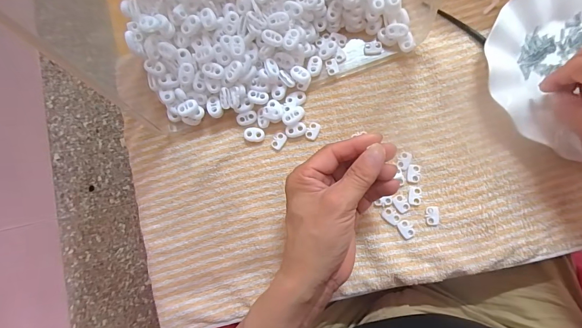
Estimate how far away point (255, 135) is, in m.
0.348
